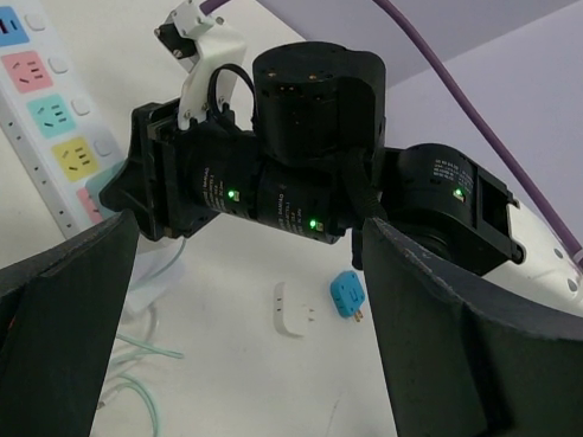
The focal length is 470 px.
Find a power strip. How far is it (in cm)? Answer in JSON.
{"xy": [8, 43], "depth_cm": 38.3}
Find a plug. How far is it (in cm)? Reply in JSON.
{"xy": [347, 293], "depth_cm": 68.8}
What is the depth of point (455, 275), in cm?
9.6
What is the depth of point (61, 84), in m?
0.408
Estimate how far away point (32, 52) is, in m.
0.396
